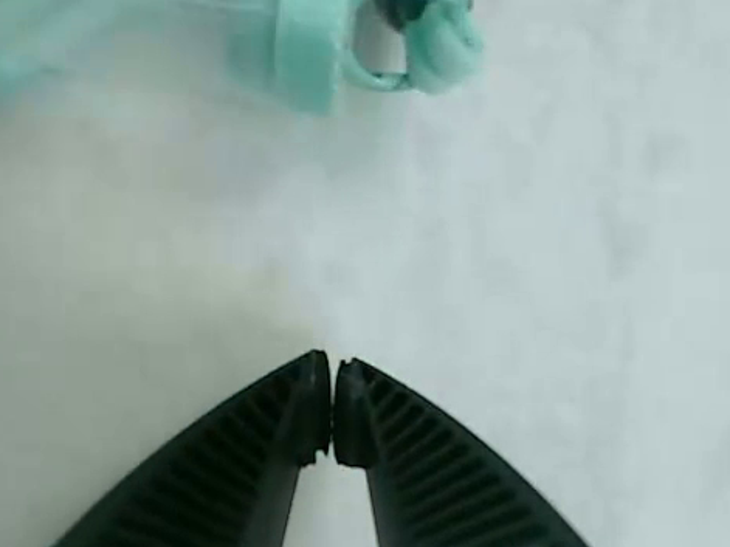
Tell me how far into the scene the spot at pixel (13, 220) sits, measured from the camera.
A: 14.7 cm B: 8.2 cm C: 4.6 cm

A

Depth of the spot at pixel (623, 276) from the viewer?
A: 45.9 cm B: 26.9 cm C: 15.8 cm

C

Find the real distance, not the image one, between the spot at pixel (509, 24) and the spot at pixel (623, 276).
A: 6.4 cm B: 3.3 cm

A

Tell me the distance between the camera and the spot at pixel (550, 171).
A: 7.8 cm B: 3.8 cm C: 15.9 cm D: 32.5 cm

C

need distance the spot at pixel (183, 5) to the spot at pixel (13, 220)
A: 2.5 cm B: 3.8 cm C: 1.7 cm D: 5.8 cm

D

Are the camera and the spot at pixel (509, 24) more than 40 cm apart?
A: No B: Yes

A

How far is the spot at pixel (550, 61) from where the picture was taken?
A: 30.8 cm B: 16.2 cm C: 8.5 cm

B

